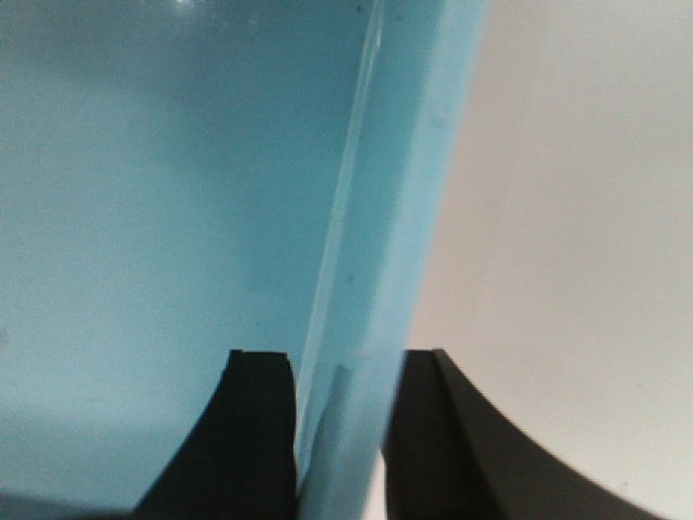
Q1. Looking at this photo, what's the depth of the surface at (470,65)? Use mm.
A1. Roughly 162mm.

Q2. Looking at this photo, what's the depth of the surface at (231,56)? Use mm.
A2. Roughly 162mm.

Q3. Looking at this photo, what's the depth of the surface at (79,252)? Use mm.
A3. Roughly 170mm.

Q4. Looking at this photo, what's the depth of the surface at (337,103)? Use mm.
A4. Roughly 165mm.

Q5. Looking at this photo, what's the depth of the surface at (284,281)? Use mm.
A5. Roughly 173mm.

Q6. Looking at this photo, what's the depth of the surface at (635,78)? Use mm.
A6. Roughly 159mm.

